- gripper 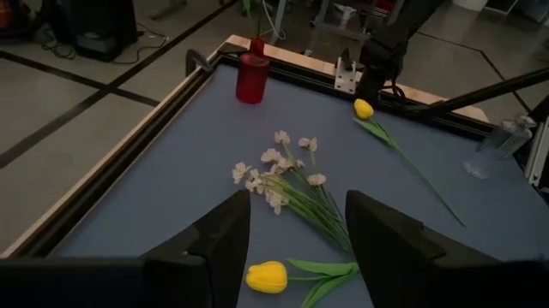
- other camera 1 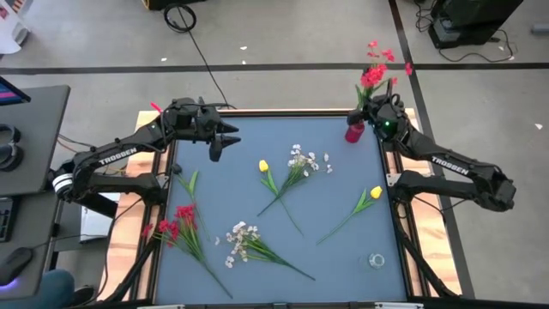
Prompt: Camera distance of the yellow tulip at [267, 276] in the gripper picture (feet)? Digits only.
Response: 1.0

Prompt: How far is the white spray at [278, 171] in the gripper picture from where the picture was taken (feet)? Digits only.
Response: 1.5

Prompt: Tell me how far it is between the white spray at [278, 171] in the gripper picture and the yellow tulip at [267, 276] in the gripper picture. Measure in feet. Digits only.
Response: 0.6

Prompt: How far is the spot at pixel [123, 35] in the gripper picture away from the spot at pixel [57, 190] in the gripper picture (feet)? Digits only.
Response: 4.8

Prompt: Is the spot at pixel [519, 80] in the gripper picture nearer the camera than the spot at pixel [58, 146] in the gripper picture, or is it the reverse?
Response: spot at pixel [519, 80] in the gripper picture

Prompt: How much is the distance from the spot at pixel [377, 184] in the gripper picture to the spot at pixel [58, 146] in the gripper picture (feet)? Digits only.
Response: 5.3

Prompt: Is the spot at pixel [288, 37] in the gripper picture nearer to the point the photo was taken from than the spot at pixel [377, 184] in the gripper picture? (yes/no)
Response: no

